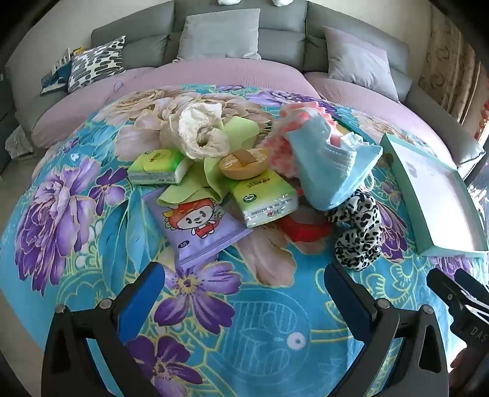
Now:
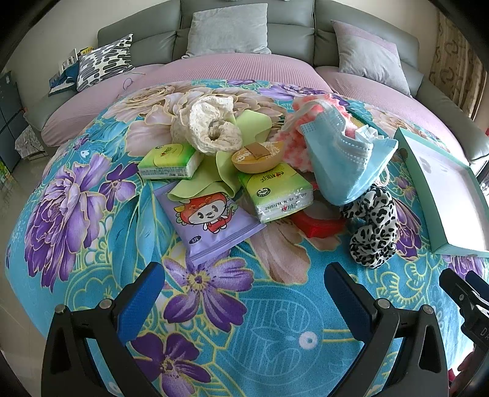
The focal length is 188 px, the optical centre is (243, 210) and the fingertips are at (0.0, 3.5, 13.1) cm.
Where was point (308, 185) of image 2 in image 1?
[293, 191]
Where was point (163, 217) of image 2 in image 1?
[152, 221]
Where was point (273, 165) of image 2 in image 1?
[260, 171]
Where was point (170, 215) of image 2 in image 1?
[159, 220]
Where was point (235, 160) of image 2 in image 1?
[222, 167]
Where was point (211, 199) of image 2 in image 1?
[198, 205]
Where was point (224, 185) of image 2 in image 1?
[211, 191]
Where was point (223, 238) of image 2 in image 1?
[211, 243]
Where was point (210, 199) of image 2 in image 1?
[198, 205]
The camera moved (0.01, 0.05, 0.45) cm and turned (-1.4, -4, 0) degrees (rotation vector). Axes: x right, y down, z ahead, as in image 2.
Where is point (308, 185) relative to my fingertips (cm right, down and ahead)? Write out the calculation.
In image 1: (293, 191)
Lens distortion: small
With the camera's turn undone = (293, 191) rotated by (1.4, 4, 0) degrees = (308, 186)
Parallax in y = 186 − 185 = 1 px, too small to triangulate
Depth by eye ≈ 14.0 cm
Right of the camera ≈ 5.1 cm
Down from the camera ≈ -1.9 cm
Offset = (right, down, depth) − fingertips = (5.1, -1.9, 14.0) − (0.0, 3.5, 13.1) = (5.1, -5.4, 0.9) cm
Is that point where the fingertips would close? no
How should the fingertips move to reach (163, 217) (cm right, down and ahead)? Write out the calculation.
In image 1: (152, 221)
Lens distortion: small
With the camera's turn undone = (152, 221) rotated by (1.4, 4, 0) degrees = (168, 216)
Parallax in x = 168 − 163 = 5 px, too small to triangulate
Depth by eye ≈ 16.5 cm
Right of the camera ≈ -7.5 cm
Down from the camera ≈ 0.6 cm
Offset = (right, down, depth) − fingertips = (-7.5, 0.6, 16.5) − (0.0, 3.5, 13.1) = (-7.5, -2.9, 3.4) cm
Is that point where the fingertips would close? no
